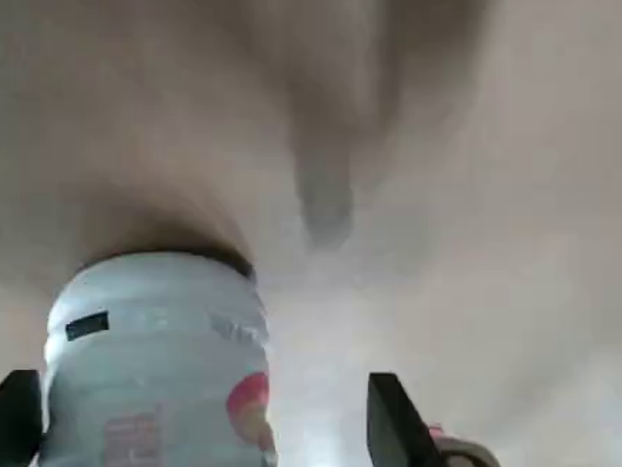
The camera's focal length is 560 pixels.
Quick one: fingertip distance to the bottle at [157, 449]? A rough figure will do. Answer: My estimate: 4 cm.
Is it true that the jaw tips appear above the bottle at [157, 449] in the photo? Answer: Yes.
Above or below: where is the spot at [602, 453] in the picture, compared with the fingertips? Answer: The spot at [602, 453] appears below the fingertips in the picture.
